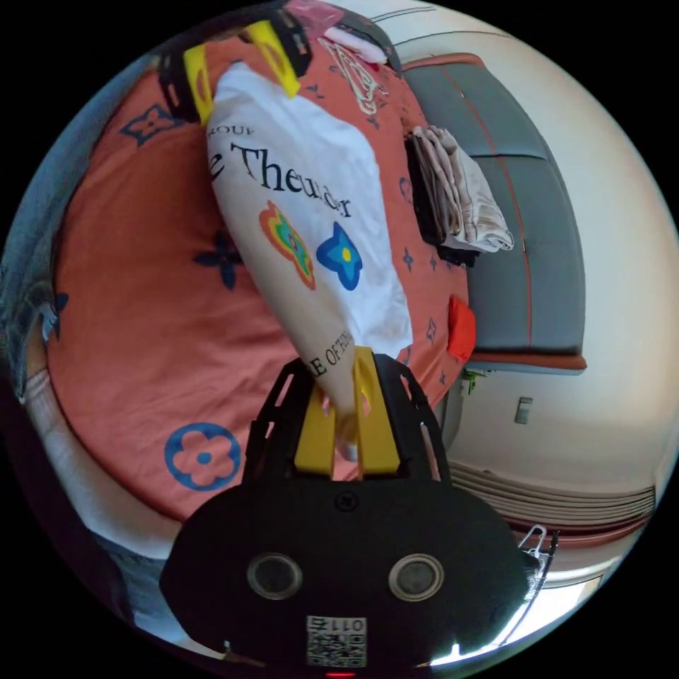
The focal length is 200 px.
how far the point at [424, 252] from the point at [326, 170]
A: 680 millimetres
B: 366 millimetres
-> B
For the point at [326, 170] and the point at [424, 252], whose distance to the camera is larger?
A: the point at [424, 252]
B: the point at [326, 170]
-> A
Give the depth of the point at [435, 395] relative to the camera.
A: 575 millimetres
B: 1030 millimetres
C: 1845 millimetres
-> A
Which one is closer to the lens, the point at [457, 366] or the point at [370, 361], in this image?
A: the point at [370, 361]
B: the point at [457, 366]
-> A
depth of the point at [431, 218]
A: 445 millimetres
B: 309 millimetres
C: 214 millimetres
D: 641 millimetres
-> A
